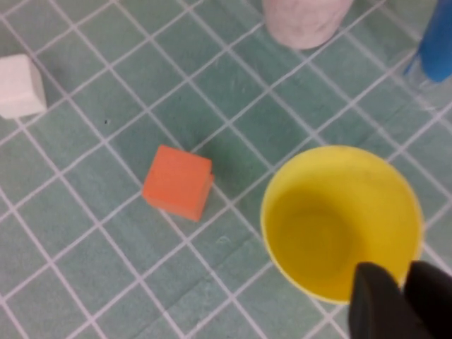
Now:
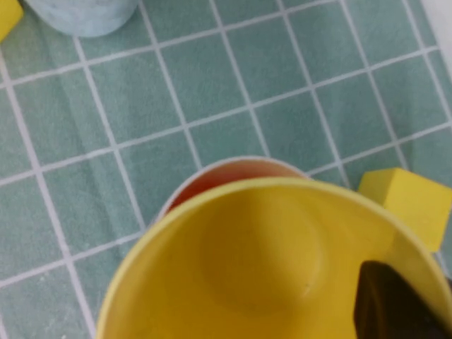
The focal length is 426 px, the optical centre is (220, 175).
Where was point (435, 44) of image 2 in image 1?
out of view
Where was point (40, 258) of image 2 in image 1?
[204, 57]
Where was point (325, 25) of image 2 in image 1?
out of view
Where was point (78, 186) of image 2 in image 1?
[209, 11]
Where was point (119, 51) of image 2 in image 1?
out of view
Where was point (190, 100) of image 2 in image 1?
out of view
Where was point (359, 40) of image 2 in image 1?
out of view
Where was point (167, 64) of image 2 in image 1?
out of view
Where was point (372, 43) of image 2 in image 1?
out of view
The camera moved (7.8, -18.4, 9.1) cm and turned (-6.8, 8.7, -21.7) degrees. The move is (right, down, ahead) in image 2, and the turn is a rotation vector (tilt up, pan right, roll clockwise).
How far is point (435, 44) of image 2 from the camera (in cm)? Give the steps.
Match in image 1: out of view, so can't triangulate
Depth by eye ≈ 29.8 cm
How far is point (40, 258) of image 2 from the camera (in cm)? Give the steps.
Match in image 1: (204, 57)
Lens distortion: small
Corrected for the turn = (204, 57) rotated by (6.8, -8.7, 21.7) degrees = (195, -10)
Disparity in y = -10 - 258 = -268 px
Pixels from centre = -10 - 175 = -185 px
Depth = (focal length · move down - pixels from centre · move ahead) / disparity = (426 · (-18.4) - (-185) · 9.1) / (-268) = (-7838.4 - (-1683.5)) / (-268) = -6154.9 / (-268) = 23.0 cm
